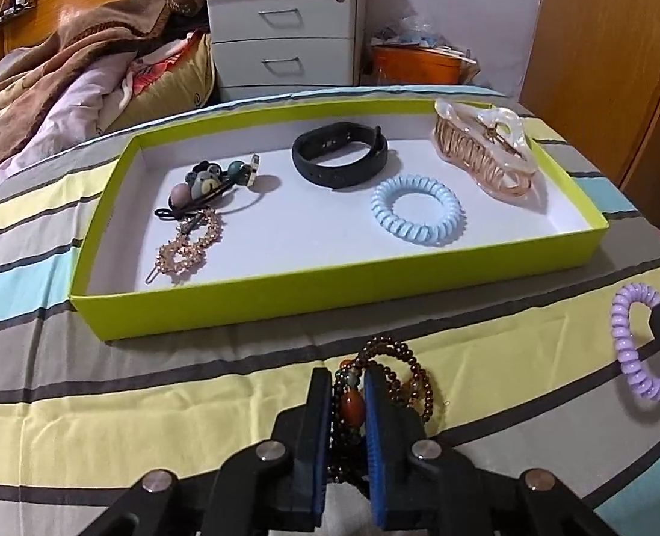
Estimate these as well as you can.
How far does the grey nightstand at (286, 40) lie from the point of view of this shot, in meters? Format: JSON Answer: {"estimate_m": 0.826}
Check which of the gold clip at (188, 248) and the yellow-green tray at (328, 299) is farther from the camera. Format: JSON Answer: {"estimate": "gold clip"}
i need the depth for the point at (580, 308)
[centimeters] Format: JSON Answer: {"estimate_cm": 16.8}
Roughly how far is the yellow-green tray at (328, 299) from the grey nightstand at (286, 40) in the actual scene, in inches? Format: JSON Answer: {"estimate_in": 35.7}
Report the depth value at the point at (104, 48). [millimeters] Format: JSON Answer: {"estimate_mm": 604}
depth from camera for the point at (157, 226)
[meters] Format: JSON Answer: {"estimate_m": 0.207}
